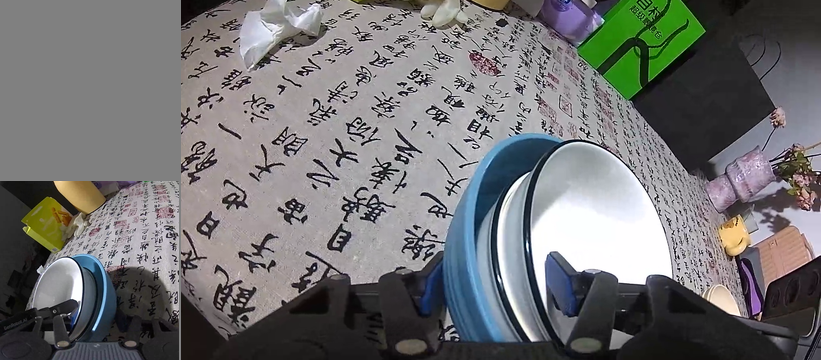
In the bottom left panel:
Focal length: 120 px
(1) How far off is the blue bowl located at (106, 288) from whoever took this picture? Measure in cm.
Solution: about 9.8 centimetres
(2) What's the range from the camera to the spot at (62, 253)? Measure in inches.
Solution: about 16.2 inches
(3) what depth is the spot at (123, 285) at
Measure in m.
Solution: about 0.179 metres
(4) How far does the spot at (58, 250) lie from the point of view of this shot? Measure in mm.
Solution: about 445 millimetres
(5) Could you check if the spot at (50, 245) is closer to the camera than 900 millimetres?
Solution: yep
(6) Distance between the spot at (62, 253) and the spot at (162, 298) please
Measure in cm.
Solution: about 36.0 centimetres
